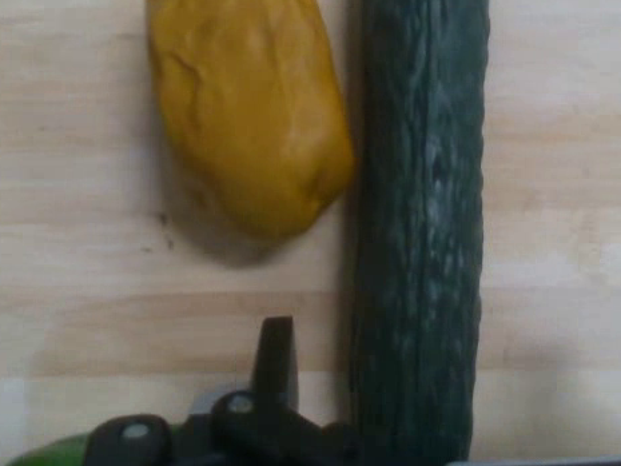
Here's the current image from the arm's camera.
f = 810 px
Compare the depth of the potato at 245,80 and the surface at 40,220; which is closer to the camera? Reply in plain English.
Of the potato at 245,80 and the surface at 40,220, the lower depth value goes to the potato at 245,80.
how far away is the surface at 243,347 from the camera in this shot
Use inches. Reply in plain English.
The surface at 243,347 appears at a camera distance of 9.7 in.
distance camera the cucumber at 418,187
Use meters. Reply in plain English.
Seen from the camera, the cucumber at 418,187 lies at a depth of 0.215 m.
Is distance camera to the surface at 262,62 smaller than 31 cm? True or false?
true
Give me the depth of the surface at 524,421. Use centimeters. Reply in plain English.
Along the camera's viewing axis, the surface at 524,421 is 23.8 cm out.
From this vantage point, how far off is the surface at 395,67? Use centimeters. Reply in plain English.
Measured from the camera, the surface at 395,67 is 22.1 cm away.
